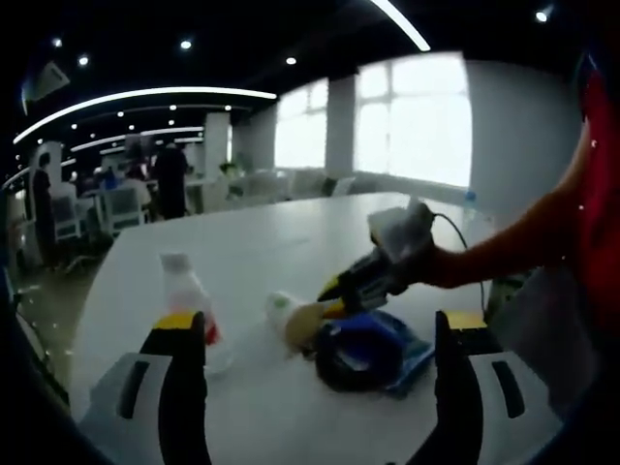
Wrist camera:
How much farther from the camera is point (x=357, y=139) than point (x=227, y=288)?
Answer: Approximately 2.53m
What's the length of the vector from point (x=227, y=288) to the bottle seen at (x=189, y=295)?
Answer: Approximately 0.25m
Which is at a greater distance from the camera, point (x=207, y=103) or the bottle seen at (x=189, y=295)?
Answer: Point (x=207, y=103)
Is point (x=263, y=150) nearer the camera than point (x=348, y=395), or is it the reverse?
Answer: Point (x=348, y=395)
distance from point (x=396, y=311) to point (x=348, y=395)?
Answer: Approximately 0.20m
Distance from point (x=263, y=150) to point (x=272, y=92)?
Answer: Approximately 1.55m
